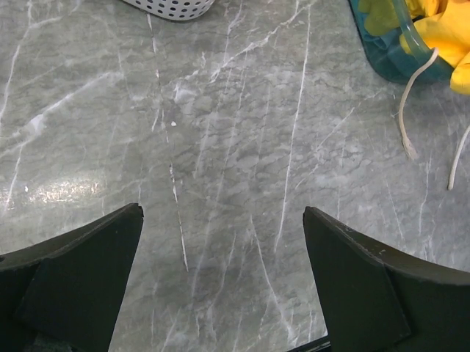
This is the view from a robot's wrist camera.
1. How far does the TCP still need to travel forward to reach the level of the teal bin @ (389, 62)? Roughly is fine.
0.29 m
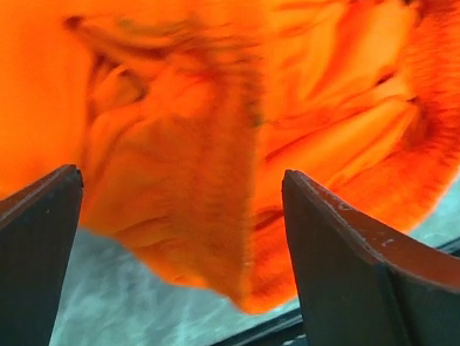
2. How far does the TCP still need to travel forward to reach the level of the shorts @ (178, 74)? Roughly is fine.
0.06 m
